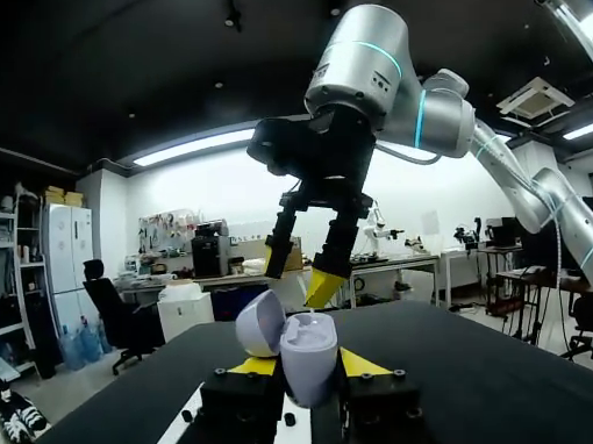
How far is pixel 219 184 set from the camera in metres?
3.254

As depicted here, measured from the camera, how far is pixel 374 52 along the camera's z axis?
21.0 cm

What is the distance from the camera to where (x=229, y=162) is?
3.306 metres

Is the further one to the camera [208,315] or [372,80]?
[208,315]

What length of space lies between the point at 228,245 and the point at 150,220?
1.473 meters

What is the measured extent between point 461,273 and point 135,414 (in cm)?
360.9

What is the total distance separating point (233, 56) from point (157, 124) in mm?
1465

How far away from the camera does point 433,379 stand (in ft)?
0.758

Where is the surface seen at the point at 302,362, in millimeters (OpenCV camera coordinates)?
(2, 57, 89)

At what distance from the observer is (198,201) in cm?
323.5

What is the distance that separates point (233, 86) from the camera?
2833 millimetres

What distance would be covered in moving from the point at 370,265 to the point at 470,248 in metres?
1.422

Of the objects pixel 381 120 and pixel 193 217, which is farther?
pixel 193 217

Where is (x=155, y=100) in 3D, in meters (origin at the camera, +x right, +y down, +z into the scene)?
(-2.001, -1.794, 2.760)

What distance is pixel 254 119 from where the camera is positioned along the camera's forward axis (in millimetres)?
2938

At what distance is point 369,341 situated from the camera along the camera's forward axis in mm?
406
